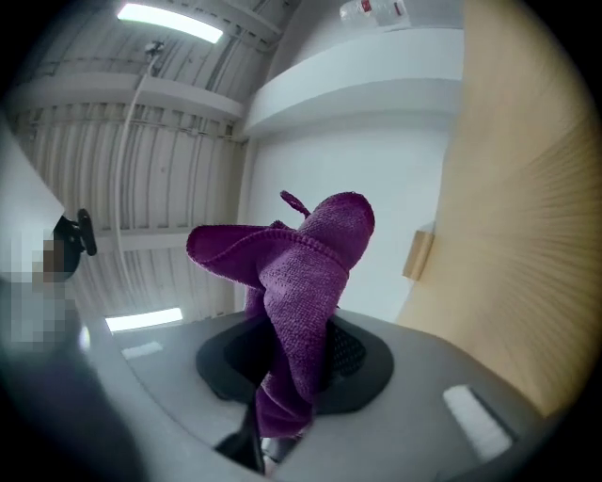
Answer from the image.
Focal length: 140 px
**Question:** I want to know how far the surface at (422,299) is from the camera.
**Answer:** ~413 mm.

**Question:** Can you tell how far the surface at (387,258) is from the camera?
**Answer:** ~748 mm.

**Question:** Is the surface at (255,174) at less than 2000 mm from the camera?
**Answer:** Yes.

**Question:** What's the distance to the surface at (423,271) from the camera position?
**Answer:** ~507 mm.

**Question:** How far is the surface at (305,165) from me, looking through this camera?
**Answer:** ~1078 mm.

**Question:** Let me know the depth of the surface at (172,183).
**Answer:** ~1256 mm.

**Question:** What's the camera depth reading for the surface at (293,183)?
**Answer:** ~1181 mm.

